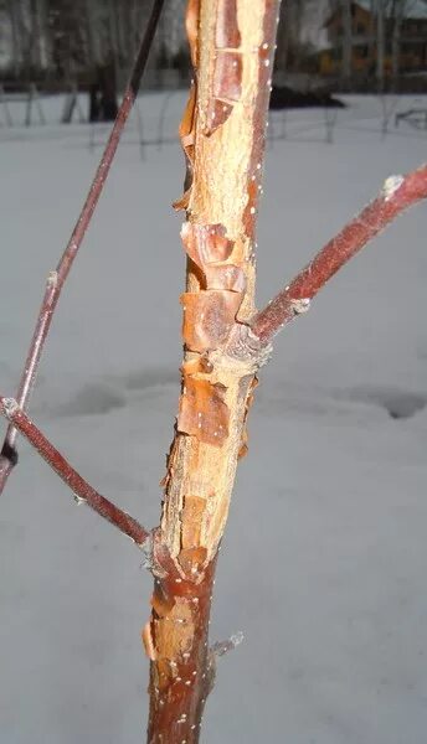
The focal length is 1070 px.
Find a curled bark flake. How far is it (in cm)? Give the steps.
Location: (188, 145)
Edges: (183, 208), (193, 83)
Size in the image = √((193 - 183)² + (208 - 83)²) = 125 px
Real size ≈ 4.3 cm
Depth = focal length · real size / size in the image = 1070 · 4.3 / 125 = 36.8 cm
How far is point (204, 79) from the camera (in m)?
0.351
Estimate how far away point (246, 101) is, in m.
0.353
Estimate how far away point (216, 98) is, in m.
0.351
